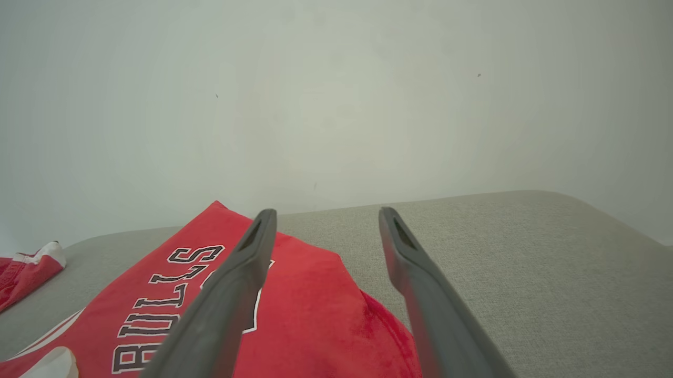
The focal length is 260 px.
[request] If you stretched a string from the garment at (294, 315) straight to the point at (95, 186), how long would it be?
[reply] 816 mm
[request] Less than 160 mm from the camera: is that where the garment at (294, 315) is?
[reply] no
[request] how far away is the point at (553, 43) from the camera in this shot
[reply] 482 mm
[request] Give me the depth of the point at (342, 269).
[reply] 263 mm
